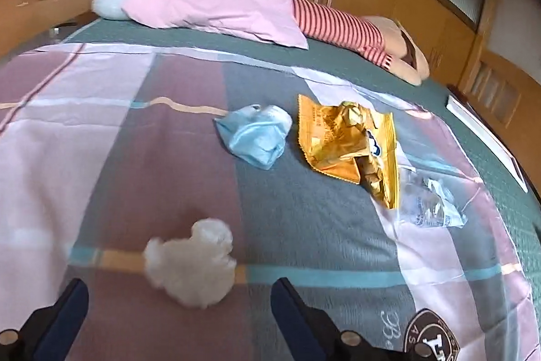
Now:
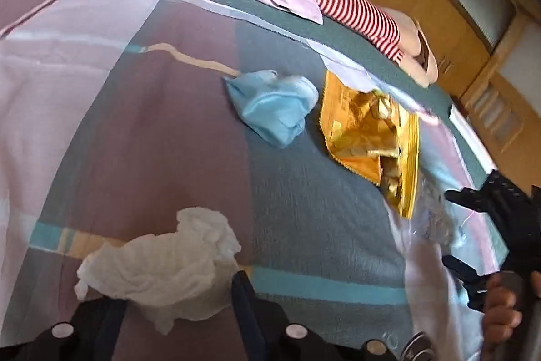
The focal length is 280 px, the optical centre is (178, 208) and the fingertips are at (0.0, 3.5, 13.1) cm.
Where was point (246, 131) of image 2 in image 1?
[234, 160]
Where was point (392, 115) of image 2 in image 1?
[364, 120]
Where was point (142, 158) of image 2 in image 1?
[152, 191]
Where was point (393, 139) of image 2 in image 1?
[364, 141]
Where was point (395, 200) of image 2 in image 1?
[380, 194]
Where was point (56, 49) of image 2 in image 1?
[73, 112]
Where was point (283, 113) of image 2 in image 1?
[261, 140]
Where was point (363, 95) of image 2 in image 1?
[336, 108]
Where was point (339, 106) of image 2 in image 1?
[314, 124]
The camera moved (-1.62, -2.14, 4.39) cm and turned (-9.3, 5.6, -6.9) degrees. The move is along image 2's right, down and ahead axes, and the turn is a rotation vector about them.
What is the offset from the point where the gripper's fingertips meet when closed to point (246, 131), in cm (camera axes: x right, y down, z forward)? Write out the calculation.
Match in image 1: (234, 160)
Lens distortion: small
Without the rotation = (234, 160) rotated by (9.3, -5.6, 6.9) degrees = (216, 118)
Disparity in x = 216 - 246 = -30 px
Pixels from centre = 216 - 178 = 38 px
Depth = (focal length · move right - pixels from centre · move ahead) / disparity = (280 · (-1.62) - 38 · 4.39) / (-30) = (-453.6 - 166.82) / (-30) = -620.42 / (-30) = 20.7 cm
Right of the camera ≈ 5.3 cm
Down from the camera ≈ -6.0 cm
Offset = (right, down, depth) - fingertips = (5.3, -6.0, 20.7) - (0.0, 3.5, 13.1) = (5.3, -9.5, 7.6) cm
Is that point where the fingertips would close? no
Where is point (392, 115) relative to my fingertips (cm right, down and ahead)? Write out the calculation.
Match in image 1: (364, 120)
Lens distortion: too large to triangulate
Depth ≈ 19.7 cm
Right of the camera ≈ 20.4 cm
Down from the camera ≈ -8.9 cm
Offset = (right, down, depth) - fingertips = (20.4, -8.9, 19.7) - (0.0, 3.5, 13.1) = (20.4, -12.4, 6.6) cm
Is that point where the fingertips would close? no
